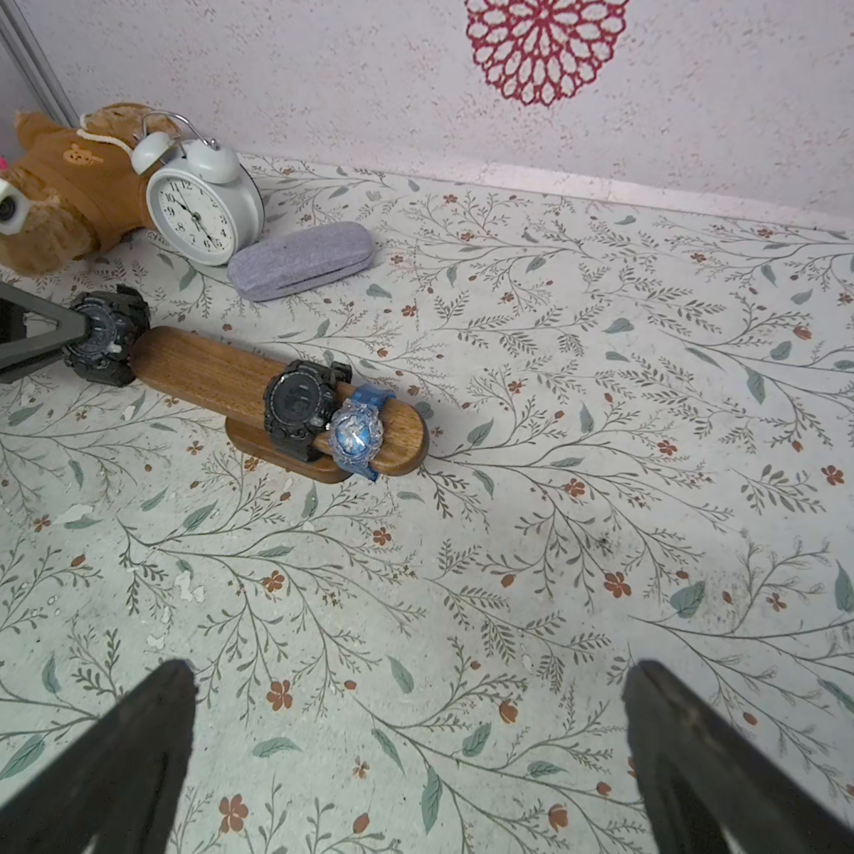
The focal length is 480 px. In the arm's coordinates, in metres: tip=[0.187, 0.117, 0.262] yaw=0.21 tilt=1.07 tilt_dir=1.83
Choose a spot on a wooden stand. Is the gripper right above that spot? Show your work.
Wooden stand: pixel (187, 366)
Going straight down, the gripper lands at: (444, 750)
Error right in the picture: about -0.199 m
Error up in the picture: about 0.238 m
Picture right, in the arm's axes = (cos(yaw), sin(yaw)) = (cos(0.21), sin(0.21)) = (0.978, 0.208)
Picture up, in the arm's axes = (-sin(yaw), cos(yaw)) = (-0.208, 0.978)
Move = error right * picture right + error up * picture up = -0.199 * (0.978, 0.208) + 0.238 * (-0.208, 0.978) = (-0.244, 0.191) m
Goal = tip + move = (0.187, 0.117) + (-0.244, 0.191) = (-0.057, 0.308) m
Distance to move = sqrt((-0.244)^2 + 0.191^2) = 0.310 m
Lined up (within 0.02 m)? 0.310 >= 0.02, so no
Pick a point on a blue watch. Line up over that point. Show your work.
Blue watch: pixel (358, 431)
Going straight down, the gripper lands at: (444, 750)
Error right in the picture: about -0.053 m
Error up in the picture: about 0.166 m
Picture right, in the arm's axes = (cos(yaw), sin(yaw)) = (cos(0.21), sin(0.21)) = (0.978, 0.208)
Picture up, in the arm's axes = (-sin(yaw), cos(yaw)) = (-0.208, 0.978)
Move = error right * picture right + error up * picture up = -0.053 * (0.978, 0.208) + 0.166 * (-0.208, 0.978) = (-0.086, 0.151) m
Goal = tip + move = (0.187, 0.117) + (-0.086, 0.151) = (0.101, 0.268) m
Distance to move = sqrt((-0.086)^2 + 0.151^2) = 0.174 m
Lined up already (within 0.02 m)? 0.174 >= 0.02, so no
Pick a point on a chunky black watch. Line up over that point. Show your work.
Chunky black watch: pixel (301, 393)
Going straight down, the gripper lands at: (444, 750)
Error right in the picture: about -0.094 m
Error up in the picture: about 0.195 m
Picture right, in the arm's axes = (cos(yaw), sin(yaw)) = (cos(0.21), sin(0.21)) = (0.978, 0.208)
Picture up, in the arm's axes = (-sin(yaw), cos(yaw)) = (-0.208, 0.978)
Move = error right * picture right + error up * picture up = -0.094 * (0.978, 0.208) + 0.195 * (-0.208, 0.978) = (-0.132, 0.171) m
Goal = tip + move = (0.187, 0.117) + (-0.132, 0.171) = (0.055, 0.288) m
Distance to move = sqrt((-0.132)^2 + 0.171^2) = 0.216 m
Lined up already (within 0.02 m)? 0.216 >= 0.02, so no
